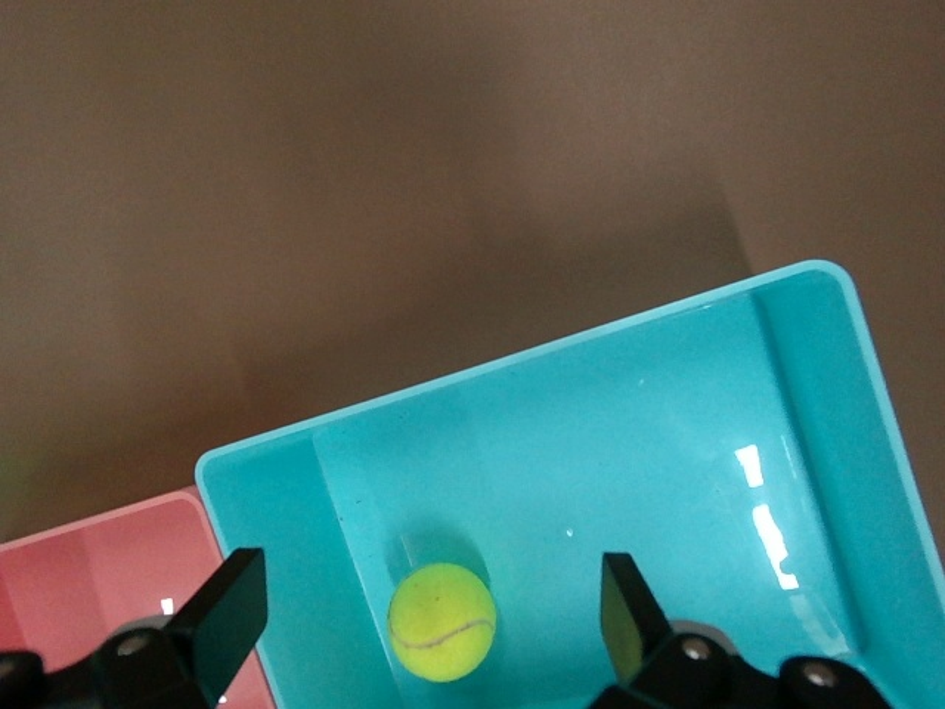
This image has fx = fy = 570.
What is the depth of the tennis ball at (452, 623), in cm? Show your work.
Real size ≈ 6.4 cm
Edge pixels: (387, 623), (496, 623)
Apparent size = 496 - 387 = 109 px
Distance from the camera = focal length * real size / apparent size = 570 * 6.4 / 109 = 33.5 cm
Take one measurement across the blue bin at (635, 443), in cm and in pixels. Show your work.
Real size ≈ 31.8 cm
Edge pixels: (269, 677), (912, 472)
Apparent size = sqrt((912 - 269)^2 + (677 - 472)^2) = 675 px
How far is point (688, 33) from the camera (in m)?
0.306
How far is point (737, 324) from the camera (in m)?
0.319
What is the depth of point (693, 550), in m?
0.340
